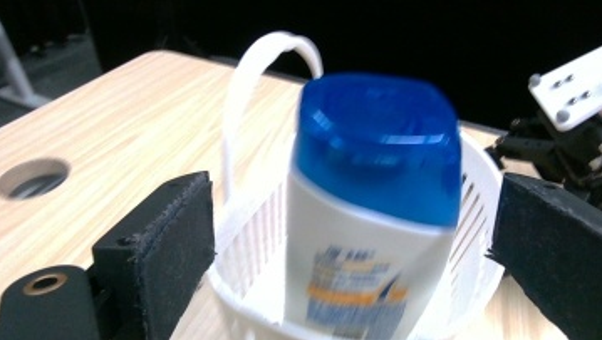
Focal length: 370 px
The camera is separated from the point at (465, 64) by 102.0 centimeters.
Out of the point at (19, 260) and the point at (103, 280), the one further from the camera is the point at (19, 260).
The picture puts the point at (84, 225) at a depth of 27.1 centimeters.
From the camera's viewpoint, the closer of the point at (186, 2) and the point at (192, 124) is the point at (192, 124).
